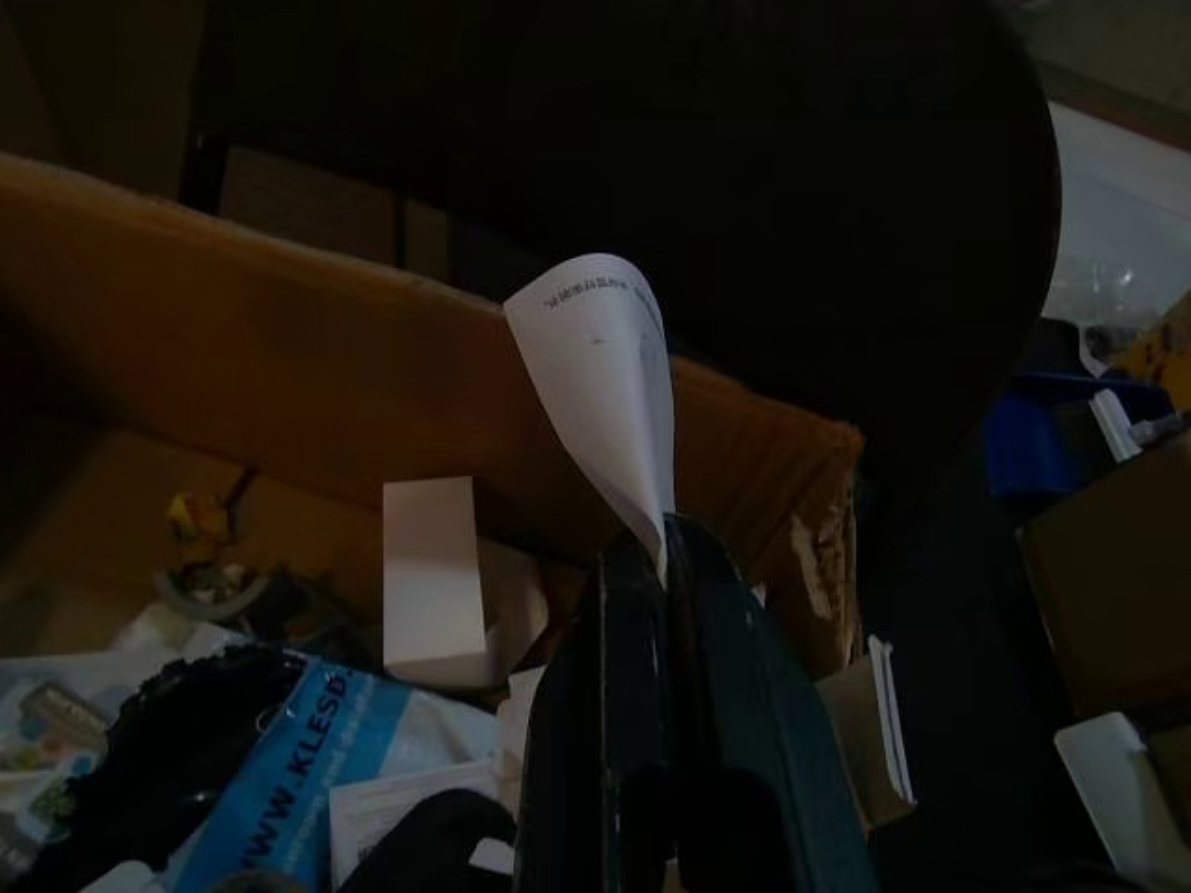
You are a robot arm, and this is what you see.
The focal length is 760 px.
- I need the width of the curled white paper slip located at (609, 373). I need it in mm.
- 16 mm
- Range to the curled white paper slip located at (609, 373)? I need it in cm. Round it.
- 10 cm
